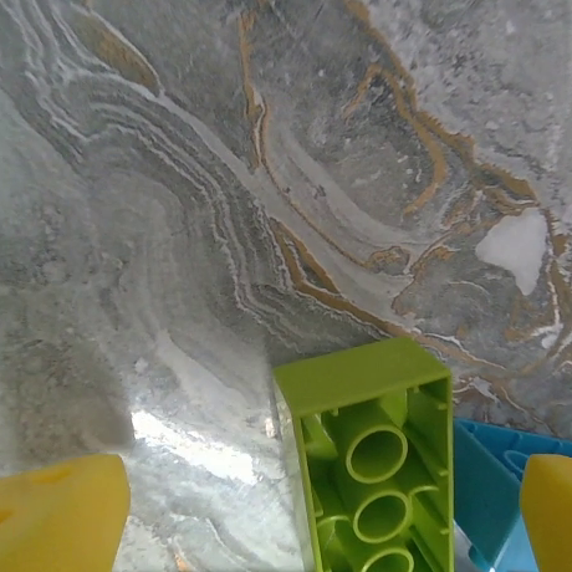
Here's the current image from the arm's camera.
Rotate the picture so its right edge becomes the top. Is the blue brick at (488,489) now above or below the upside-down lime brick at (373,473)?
above
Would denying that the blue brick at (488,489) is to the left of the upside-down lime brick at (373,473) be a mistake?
no
